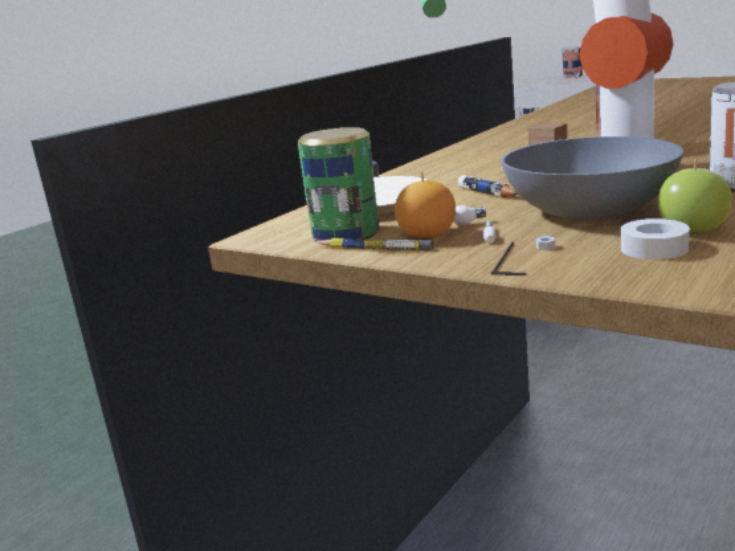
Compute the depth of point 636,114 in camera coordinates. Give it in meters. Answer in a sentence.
I'd estimate 0.87 metres.
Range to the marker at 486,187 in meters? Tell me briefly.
Roughly 0.90 metres from the viewpoint.
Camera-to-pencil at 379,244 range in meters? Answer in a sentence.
The pencil at 379,244 sits about 0.75 metres away.
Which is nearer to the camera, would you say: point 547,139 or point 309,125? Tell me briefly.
Should be point 547,139.
